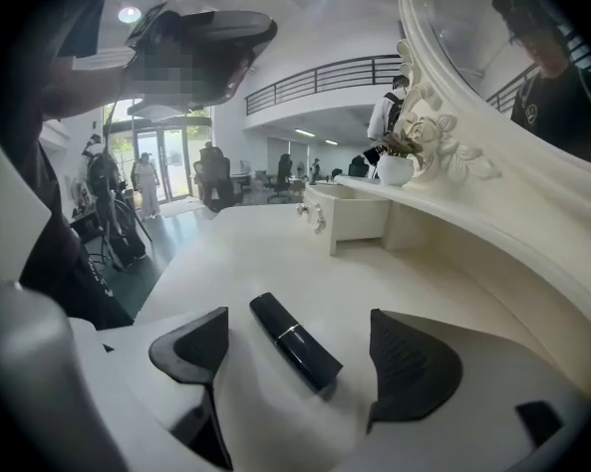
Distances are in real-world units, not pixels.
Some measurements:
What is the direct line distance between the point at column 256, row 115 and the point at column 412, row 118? Straight line: 5182 mm.
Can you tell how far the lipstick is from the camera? That's 89 mm.
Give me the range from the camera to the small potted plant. Approximately 186 mm.
